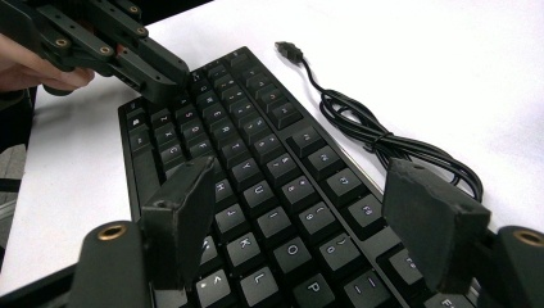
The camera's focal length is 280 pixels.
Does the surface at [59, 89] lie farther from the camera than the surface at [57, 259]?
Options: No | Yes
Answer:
Yes
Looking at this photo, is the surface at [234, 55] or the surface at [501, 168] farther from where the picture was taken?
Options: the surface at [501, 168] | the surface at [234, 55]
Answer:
the surface at [234, 55]
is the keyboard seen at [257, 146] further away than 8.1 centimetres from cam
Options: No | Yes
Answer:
Yes
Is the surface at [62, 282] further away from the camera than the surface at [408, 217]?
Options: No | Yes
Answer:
Yes
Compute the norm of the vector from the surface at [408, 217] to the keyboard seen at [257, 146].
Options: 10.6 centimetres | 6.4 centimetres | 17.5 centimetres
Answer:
10.6 centimetres
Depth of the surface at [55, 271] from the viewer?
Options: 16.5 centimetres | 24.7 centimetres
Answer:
16.5 centimetres
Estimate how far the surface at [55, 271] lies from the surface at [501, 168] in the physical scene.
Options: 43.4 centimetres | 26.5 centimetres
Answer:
26.5 centimetres
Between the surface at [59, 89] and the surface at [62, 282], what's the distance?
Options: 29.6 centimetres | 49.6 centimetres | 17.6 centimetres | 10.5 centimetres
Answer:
17.6 centimetres
